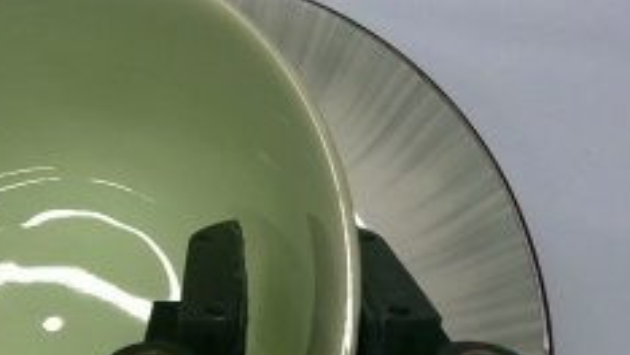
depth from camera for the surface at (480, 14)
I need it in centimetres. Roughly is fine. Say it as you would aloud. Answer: nineteen centimetres
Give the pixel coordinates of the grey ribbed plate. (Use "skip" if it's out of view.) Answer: (456, 194)
